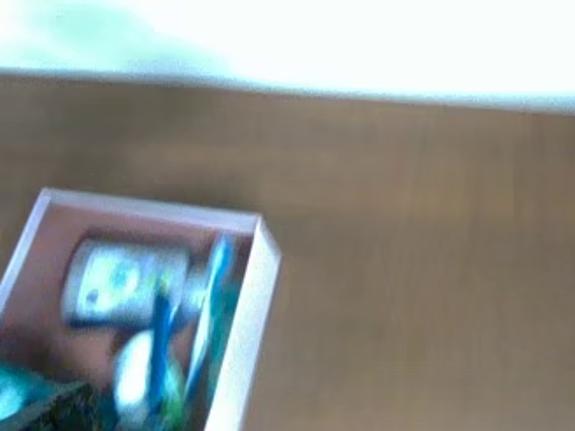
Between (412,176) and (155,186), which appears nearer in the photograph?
(412,176)

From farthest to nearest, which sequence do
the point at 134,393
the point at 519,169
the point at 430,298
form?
the point at 519,169
the point at 430,298
the point at 134,393

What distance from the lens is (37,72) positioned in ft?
2.286

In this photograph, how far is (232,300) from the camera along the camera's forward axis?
49.8cm

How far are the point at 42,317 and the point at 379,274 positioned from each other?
0.985 feet

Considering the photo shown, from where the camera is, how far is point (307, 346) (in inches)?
20.15

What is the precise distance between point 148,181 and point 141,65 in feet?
0.451

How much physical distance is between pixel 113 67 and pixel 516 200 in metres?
0.462

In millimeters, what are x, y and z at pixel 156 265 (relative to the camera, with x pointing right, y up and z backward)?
(-111, -43, -518)

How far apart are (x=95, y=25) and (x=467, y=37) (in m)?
0.370

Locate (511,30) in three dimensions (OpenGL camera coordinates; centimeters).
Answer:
(20.6, 17.1, -49.6)

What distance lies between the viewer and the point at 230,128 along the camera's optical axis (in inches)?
24.51

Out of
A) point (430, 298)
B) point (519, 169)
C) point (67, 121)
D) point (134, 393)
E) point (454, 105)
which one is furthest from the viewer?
point (67, 121)

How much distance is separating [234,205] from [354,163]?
12.9cm

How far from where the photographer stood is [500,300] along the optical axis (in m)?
0.497

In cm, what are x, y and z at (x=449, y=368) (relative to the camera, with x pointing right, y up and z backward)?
(14.1, -13.4, -48.1)

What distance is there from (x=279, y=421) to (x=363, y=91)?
346 mm

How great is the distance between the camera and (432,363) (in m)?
0.486

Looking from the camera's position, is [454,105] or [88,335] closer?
[88,335]

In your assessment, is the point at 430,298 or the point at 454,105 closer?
the point at 430,298

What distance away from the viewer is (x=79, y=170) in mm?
629

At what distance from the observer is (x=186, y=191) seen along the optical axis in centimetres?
59.8

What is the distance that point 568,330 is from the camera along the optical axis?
1.561ft
